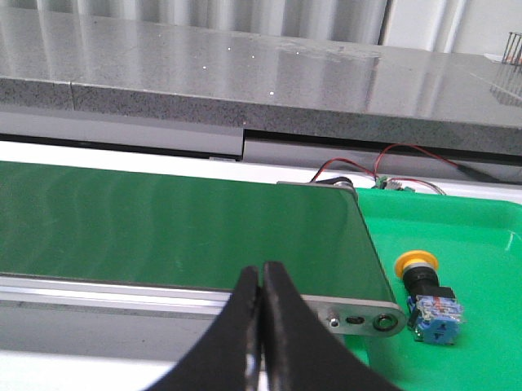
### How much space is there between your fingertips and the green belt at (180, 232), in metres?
0.206

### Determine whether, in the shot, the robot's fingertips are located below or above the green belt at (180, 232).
below

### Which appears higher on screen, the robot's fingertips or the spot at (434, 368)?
the robot's fingertips

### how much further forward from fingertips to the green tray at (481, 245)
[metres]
0.278

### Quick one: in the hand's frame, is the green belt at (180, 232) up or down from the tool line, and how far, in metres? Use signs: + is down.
0.072

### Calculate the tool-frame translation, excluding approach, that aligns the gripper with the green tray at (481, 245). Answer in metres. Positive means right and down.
[0.235, 0.138]

